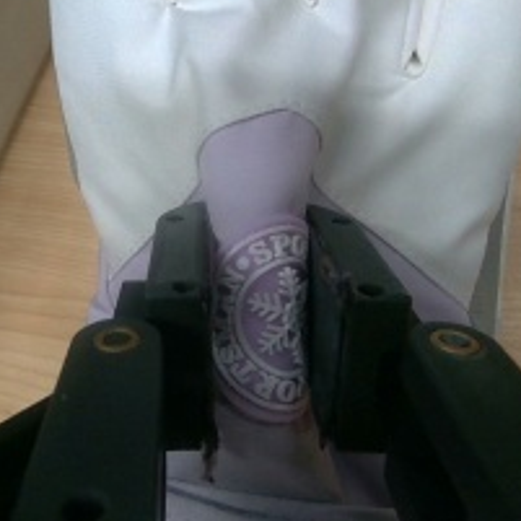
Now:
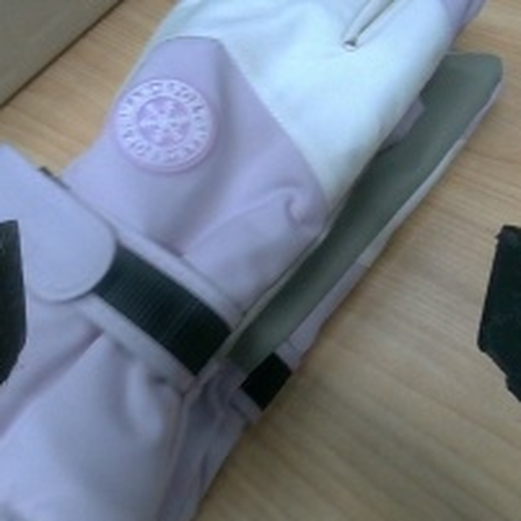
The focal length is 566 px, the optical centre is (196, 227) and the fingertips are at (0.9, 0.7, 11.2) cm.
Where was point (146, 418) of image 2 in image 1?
out of view
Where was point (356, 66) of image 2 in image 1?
[431, 97]
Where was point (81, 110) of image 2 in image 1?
[42, 257]
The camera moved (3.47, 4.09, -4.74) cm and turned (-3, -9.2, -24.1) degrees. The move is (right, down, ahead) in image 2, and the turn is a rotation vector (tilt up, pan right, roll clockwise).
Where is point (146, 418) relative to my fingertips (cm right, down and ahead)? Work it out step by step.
Match in image 1: out of view, so can't triangulate
Depth by eye ~ 14.5 cm
Right of the camera = (x - centre x) * depth / focal length = (146 - 196) * 14.5 / 566 = -1.3 cm
Down from the camera = (y - centre y) * depth / focal length = (418 - 227) * 14.5 / 566 = 4.9 cm
From the fingertips = (right, down, depth) - fingertips = (-1.3, 4.9, 14.5) - (0.9, 0.7, 11.2) = (-2.2, 4.2, 3.3) cm
Between the fingers? no
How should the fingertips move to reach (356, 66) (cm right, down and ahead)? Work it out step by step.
Match in image 1: (431, 97)
Lens distortion: small
Without the rotation = (431, 97) rotated by (3, 9.2, 24.1) degrees = (591, 192)
Parallax in x = 591 - 356 = 235 px
Pixels from centre = 591 - 196 = 395 px
Depth = (focal length * move right - pixels from centre * move ahead) / parallax = (566 * 3.47 - 395 * (-4.74)) / 235 = (1964.02 - (-1872.3)) / 235 = 3836.32 / 235 = 16.3 cm
Right of the camera = (x - centre x) * depth / focal length = (356 - 196) * 16.3 / 566 = 4.6 cm
Down from the camera = (y - centre y) * depth / focal length = (66 - 227) * 16.3 / 566 = -4.6 cm
From the fingertips = (right, down, depth) - fingertips = (4.6, -4.6, 16.3) - (0.9, 0.7, 11.2) = (3.7, -5.3, 5.1) cm
Between the fingers? no
